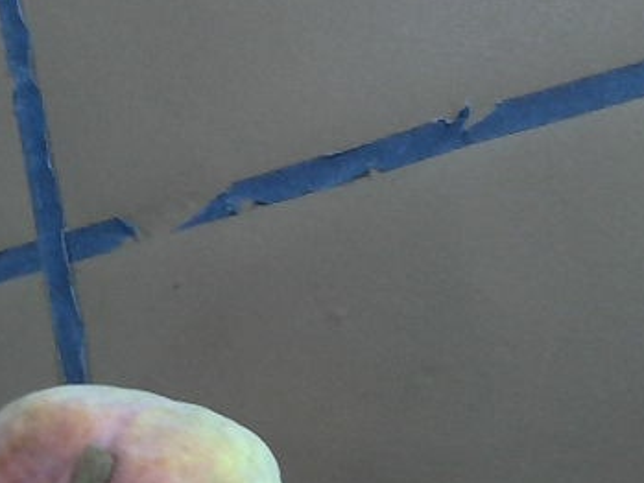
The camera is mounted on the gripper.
### Range to point 117,247? (Unit: cm) Number only.
25.8

### Range to point 613,388? (Unit: cm) Number only.
23.0

### Range to point 115,472? (Unit: cm) Number only.
17.6

### Range to point 340,262? (Unit: cm) Number only.
24.7

